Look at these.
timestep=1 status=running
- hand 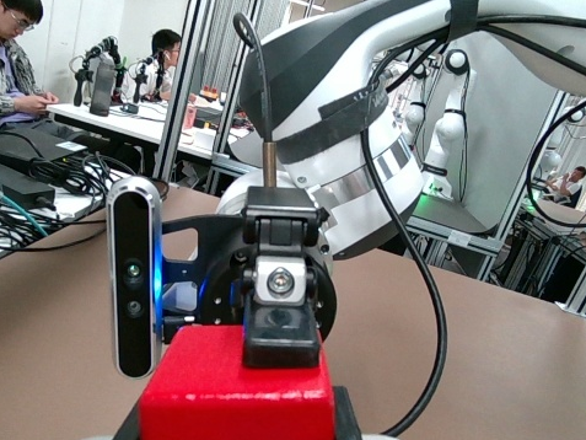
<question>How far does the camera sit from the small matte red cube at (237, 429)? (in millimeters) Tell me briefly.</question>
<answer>It's 113 mm away.</answer>
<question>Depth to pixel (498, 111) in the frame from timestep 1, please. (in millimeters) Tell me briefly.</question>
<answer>Approximately 2398 mm.</answer>
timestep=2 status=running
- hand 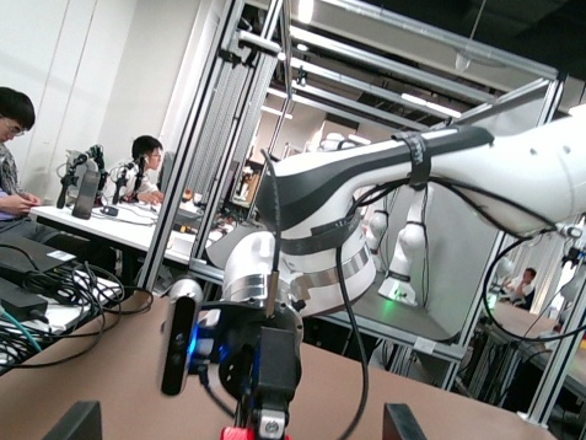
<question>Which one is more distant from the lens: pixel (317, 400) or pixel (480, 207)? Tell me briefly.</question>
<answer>Pixel (317, 400).</answer>
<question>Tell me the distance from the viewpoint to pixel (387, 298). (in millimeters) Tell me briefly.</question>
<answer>It's about 2721 mm away.</answer>
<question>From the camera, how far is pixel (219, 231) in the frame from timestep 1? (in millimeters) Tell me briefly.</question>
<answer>Its depth is about 253 mm.</answer>
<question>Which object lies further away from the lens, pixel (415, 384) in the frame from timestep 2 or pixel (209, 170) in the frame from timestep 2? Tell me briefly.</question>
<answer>It's pixel (209, 170) in the frame from timestep 2.</answer>
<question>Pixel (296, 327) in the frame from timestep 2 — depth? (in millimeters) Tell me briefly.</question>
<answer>Its depth is about 469 mm.</answer>
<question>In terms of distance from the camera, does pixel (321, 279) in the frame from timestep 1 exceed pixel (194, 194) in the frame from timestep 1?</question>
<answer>No</answer>
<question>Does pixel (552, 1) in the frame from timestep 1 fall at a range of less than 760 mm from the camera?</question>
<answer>Yes</answer>
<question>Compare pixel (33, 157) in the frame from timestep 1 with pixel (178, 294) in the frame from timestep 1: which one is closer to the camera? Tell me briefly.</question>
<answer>The nearer one is pixel (178, 294) in the frame from timestep 1.</answer>
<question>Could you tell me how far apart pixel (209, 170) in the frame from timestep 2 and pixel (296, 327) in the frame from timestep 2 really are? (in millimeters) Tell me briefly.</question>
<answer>1692 mm or so.</answer>
